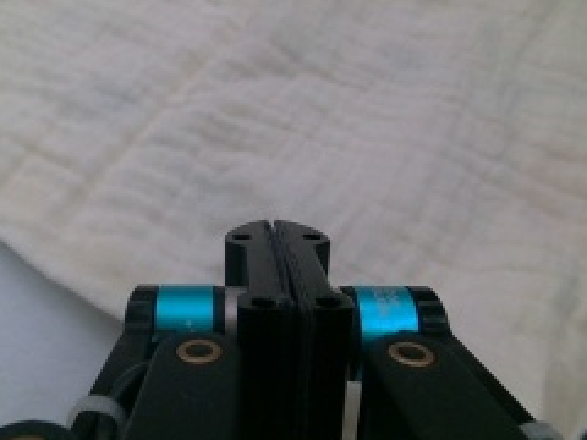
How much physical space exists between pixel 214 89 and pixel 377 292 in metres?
0.102

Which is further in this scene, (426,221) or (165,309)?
(426,221)

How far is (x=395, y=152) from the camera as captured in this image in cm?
16.0

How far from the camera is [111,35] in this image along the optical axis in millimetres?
174

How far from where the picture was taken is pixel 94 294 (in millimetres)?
123

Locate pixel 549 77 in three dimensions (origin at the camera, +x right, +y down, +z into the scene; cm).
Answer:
(8.2, -4.6, 18.7)

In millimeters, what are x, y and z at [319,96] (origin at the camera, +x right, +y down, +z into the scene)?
(7, -38, 169)

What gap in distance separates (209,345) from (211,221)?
0.070 metres

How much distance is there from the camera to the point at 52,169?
0.463 ft

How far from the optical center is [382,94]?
0.173 meters

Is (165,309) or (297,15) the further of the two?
(297,15)

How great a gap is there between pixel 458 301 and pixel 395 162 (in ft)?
0.145

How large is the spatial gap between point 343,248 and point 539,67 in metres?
0.101

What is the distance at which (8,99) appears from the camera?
154 mm

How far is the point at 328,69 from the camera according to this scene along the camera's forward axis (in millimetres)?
176

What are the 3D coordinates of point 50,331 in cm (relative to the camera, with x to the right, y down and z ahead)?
(-5.7, 2.6, 11.6)

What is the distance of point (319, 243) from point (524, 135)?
0.099 m

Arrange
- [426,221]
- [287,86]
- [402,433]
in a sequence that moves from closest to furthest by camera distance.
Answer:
1. [402,433]
2. [426,221]
3. [287,86]

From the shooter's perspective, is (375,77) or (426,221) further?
(375,77)

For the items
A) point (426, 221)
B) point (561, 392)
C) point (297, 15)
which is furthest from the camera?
point (297, 15)

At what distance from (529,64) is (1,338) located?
0.181m

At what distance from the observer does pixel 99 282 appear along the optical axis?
0.125m

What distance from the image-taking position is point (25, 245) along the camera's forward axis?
0.127m
